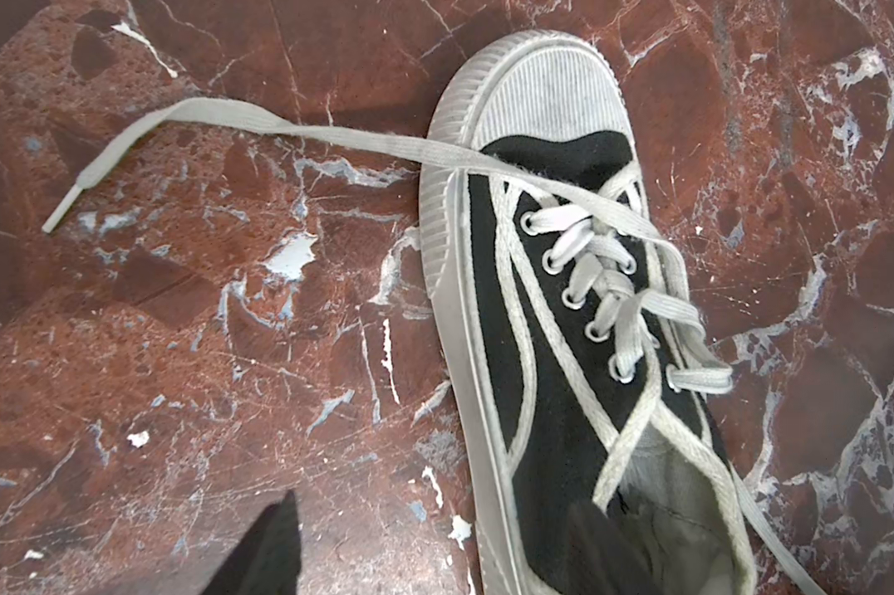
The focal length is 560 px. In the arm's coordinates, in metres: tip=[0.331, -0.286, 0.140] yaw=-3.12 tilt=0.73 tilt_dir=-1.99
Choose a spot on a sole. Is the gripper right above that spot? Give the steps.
Sole: pixel (443, 186)
Where the gripper would land: (303, 423)
Offset right in the picture ≈ 0.046 m
Offset up in the picture ≈ 0.084 m
Picture right, in the arm's axes = (cos(yaw), sin(yaw)) = (cos(-3.12), sin(-3.12)) = (-1.000, -0.022)
Picture up, in the arm's axes = (-sin(yaw), cos(yaw)) = (0.022, -1.000)
Move = offset right × picture right + offset up × picture up = 0.046 × (-1.000, -0.022) + 0.084 × (0.022, -1.000) = (-0.044, -0.085) m
New position = tip + move = (0.331, -0.286) + (-0.044, -0.085) = (0.287, -0.371) m
Distance to move = √((-0.044)² + (-0.085)²) = 0.096 m
Lined up (within 0.02 m)? 0.096 ≥ 0.02, so no
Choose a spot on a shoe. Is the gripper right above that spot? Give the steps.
Shoe: pixel (586, 373)
Where the gripper would land: (303, 423)
Offset right in the picture ≈ 0.081 m
Offset up in the picture ≈ 0.019 m
Picture right, in the arm's axes = (cos(yaw), sin(yaw)) = (cos(-3.12), sin(-3.12)) = (-1.000, -0.022)
Picture up, in the arm's axes = (-sin(yaw), cos(yaw)) = (0.022, -1.000)
Move = offset right × picture right + offset up × picture up = 0.081 × (-1.000, -0.022) + 0.019 × (0.022, -1.000) = (-0.081, -0.021) m
New position = tip + move = (0.331, -0.286) + (-0.081, -0.021) = (0.250, -0.307) m
Distance to move = √((-0.081)² + (-0.021)²) = 0.084 m
Lined up (within 0.02 m)? 0.084 ≥ 0.02, so no
